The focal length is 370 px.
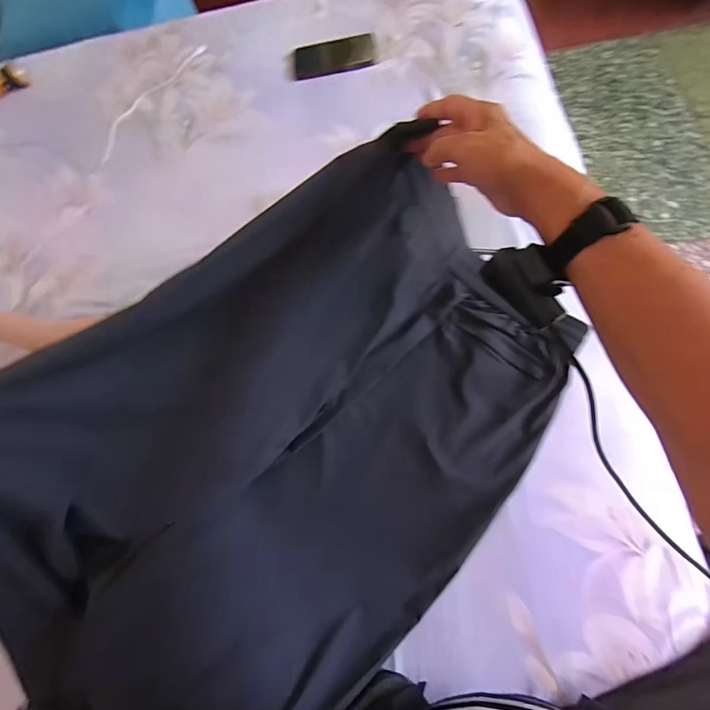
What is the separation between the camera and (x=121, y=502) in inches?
15.93

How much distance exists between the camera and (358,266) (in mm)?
451

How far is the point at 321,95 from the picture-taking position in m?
0.68

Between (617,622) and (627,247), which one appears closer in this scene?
(627,247)

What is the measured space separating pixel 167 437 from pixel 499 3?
0.90 metres

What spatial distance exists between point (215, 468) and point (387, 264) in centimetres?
33.1

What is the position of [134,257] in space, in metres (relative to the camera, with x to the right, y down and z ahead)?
(-0.380, -0.169, 0.643)

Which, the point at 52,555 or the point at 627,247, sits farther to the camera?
the point at 52,555

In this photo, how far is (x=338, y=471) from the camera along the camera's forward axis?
0.49 metres

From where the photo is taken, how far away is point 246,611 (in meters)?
0.41

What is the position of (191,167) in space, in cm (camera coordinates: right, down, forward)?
(-29.2, -33.4, 66.4)

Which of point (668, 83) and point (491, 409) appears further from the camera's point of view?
point (668, 83)

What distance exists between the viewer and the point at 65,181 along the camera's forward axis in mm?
676

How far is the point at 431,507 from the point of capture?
18.26 inches

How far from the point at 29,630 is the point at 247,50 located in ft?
3.10

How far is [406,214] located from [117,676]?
1.991 ft

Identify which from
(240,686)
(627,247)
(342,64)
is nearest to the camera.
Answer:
(627,247)

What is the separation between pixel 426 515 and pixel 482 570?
85 mm

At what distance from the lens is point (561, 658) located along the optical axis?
1.325 ft

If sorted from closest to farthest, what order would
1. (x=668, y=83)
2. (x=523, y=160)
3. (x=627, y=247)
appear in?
(x=627, y=247) < (x=523, y=160) < (x=668, y=83)

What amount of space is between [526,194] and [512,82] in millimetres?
475

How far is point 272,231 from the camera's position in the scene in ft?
1.27

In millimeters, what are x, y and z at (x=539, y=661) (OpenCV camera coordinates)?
(201, 333, 405)
